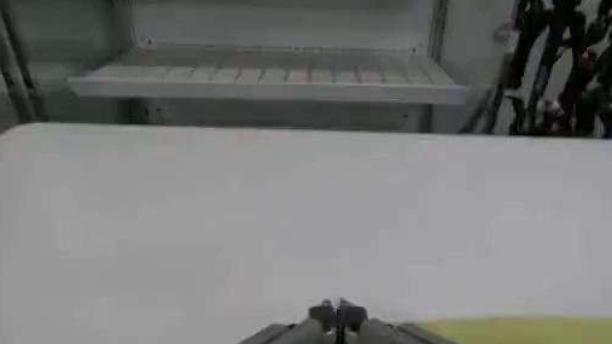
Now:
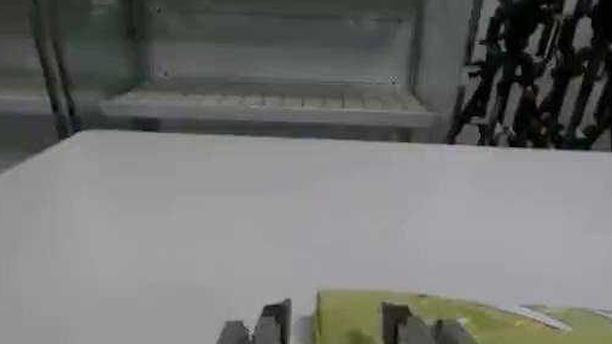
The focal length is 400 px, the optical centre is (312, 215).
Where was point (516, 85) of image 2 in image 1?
[566, 50]
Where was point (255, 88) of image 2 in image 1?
[254, 59]
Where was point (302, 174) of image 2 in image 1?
[319, 189]
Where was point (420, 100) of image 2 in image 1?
[446, 70]
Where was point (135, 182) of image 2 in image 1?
[75, 210]
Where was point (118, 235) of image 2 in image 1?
[22, 327]
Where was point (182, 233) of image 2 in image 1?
[131, 318]
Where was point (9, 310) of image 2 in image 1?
out of view
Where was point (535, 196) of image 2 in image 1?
out of view
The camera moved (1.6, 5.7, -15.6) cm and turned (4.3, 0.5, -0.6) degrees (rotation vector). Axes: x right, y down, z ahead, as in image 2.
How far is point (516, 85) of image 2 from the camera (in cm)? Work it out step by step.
In image 1: (566, 50)
Lens distortion: small
Corrected for the turn = (566, 50) rotated by (-4.3, -0.5, 0.6) degrees = (556, 87)
Disparity in x = 556 - 516 = 40 px
Pixels from centre = 556 - 312 = 244 px
Depth = (focal length * move right - pixels from centre * move ahead) / disparity = (400 * 1.6 - 244 * (-15.6)) / 40 = (640 - (-3806.4)) / 40 = 4446.4 / 40 = 111.2 cm
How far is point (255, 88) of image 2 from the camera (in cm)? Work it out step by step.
In image 1: (254, 59)
Lens distortion: small
Corrected for the turn = (254, 59) rotated by (-4.3, -0.5, 0.6) degrees = (253, 92)
Disparity in y = 92 - 88 = 4 px, too small to triangulate
Depth by eye ≈ 126.4 cm
